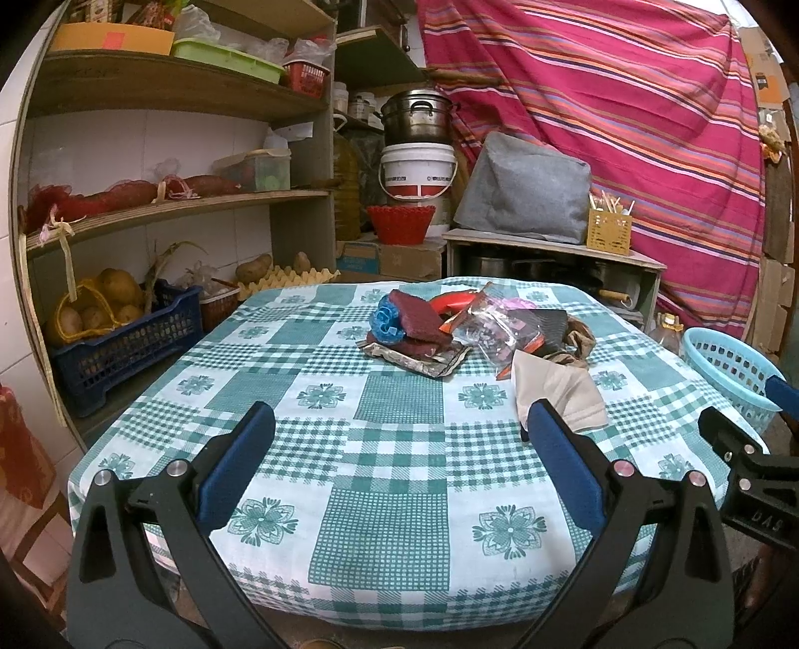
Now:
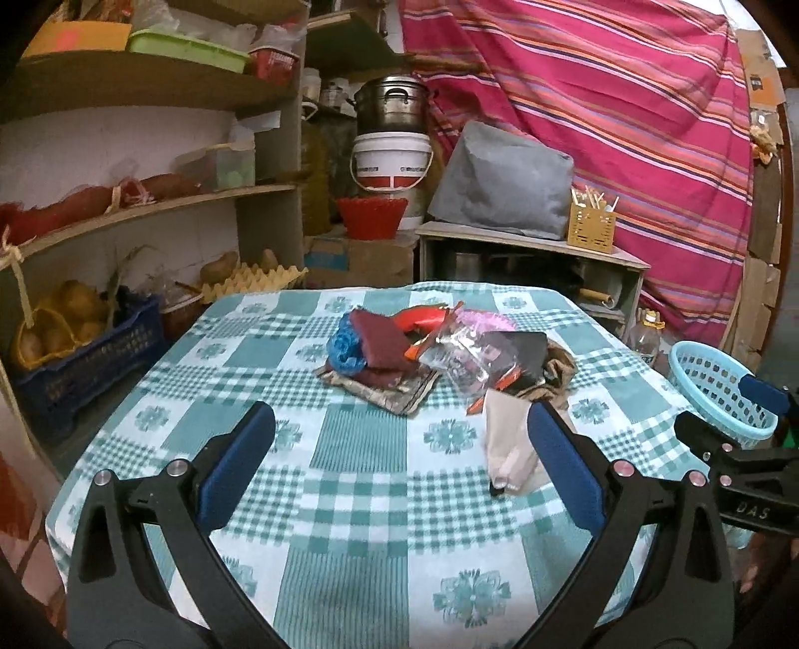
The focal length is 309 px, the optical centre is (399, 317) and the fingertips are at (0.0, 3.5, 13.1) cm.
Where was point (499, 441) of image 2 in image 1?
[527, 393]
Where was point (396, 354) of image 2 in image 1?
[432, 329]
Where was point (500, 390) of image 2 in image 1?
[527, 352]
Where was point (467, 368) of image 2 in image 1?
[496, 338]
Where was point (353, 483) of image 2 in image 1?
[395, 431]
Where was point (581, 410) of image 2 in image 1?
[601, 379]
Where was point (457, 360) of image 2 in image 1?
[486, 332]
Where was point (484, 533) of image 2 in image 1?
[517, 474]
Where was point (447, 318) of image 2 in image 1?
[477, 298]
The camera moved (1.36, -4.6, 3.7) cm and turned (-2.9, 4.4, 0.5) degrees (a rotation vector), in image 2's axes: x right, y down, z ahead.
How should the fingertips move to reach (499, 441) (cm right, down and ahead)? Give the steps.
Match in image 1: (527, 393)
Lens distortion: too large to triangulate
Depth ≈ 21.7 cm
Right of the camera ≈ 7.7 cm
Down from the camera ≈ 9.6 cm
From the fingertips = (right, down, depth) - fingertips = (7.7, 9.6, 21.7) - (0.0, 3.5, 13.1) = (7.7, 6.1, 8.6) cm
Would the fingertips close on that exact spot? no
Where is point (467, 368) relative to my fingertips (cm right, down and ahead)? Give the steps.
Match in image 1: (496, 338)
Lens distortion: small
Corrected for the turn = (496, 338) rotated by (2.9, -4.4, -0.5) degrees = (470, 321)
Parallax in y = 321 - 368 = -47 px
Pixels from centre = 321 - 317 = 4 px
Depth = (focal length * move down - pixels from centre * move ahead) / parallax = (309 * (-4.6) - 4 * 3.7) / (-47) = (-1421.4 - 14.8) / (-47) = -1436.2 / (-47) = 30.6 cm
Right of the camera = (x - centre x) * depth / focal length = (467 - 399) * 30.6 / 309 = 6.7 cm
Down from the camera = (y - centre y) * depth / focal length = (368 - 317) * 30.6 / 309 = 5.1 cm
From the fingertips = (right, down, depth) - fingertips = (6.7, 5.1, 30.6) - (0.0, 3.5, 13.1) = (6.7, 1.6, 17.5) cm
Would the fingertips close on that exact spot? no
